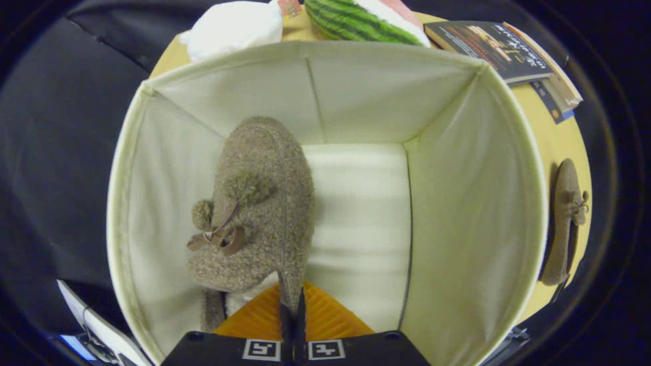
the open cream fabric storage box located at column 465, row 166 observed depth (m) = 0.12
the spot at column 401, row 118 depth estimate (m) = 0.16
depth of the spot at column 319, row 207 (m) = 0.21
